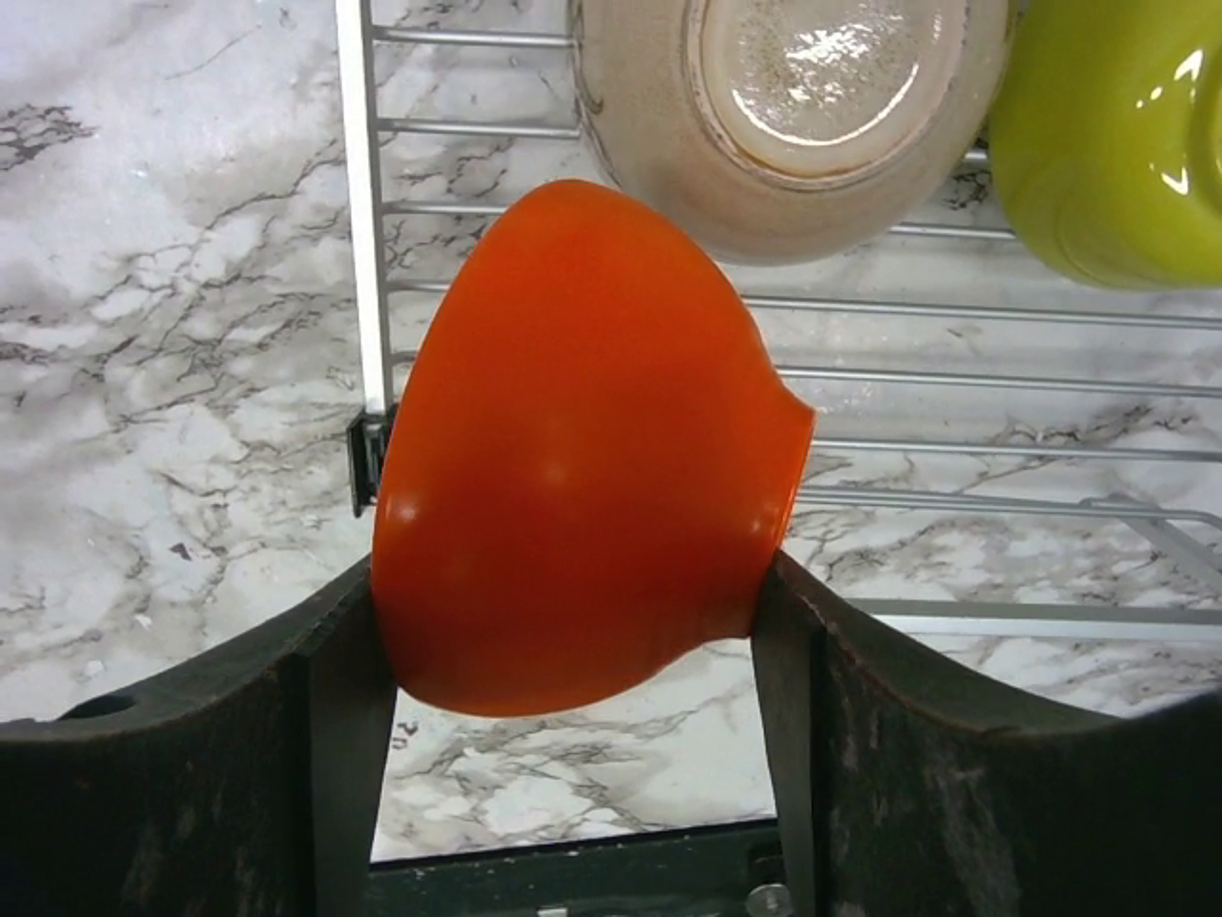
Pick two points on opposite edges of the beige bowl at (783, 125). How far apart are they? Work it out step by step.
True size: about 9.1 cm
Edges: (587, 131), (976, 131)
Size in pixels = 976 - 587 = 389 px
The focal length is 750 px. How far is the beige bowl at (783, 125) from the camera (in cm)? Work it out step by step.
Depth = focal length * true size / size in pixels = 750 * 9.1 / 389 = 17.5 cm
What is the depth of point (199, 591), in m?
0.337
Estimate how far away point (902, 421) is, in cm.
30.6
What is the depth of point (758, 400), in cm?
13.0
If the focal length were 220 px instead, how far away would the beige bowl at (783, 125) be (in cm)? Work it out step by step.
Depth = focal length * true size / size in pixels = 220 * 9.1 / 389 = 5.1 cm
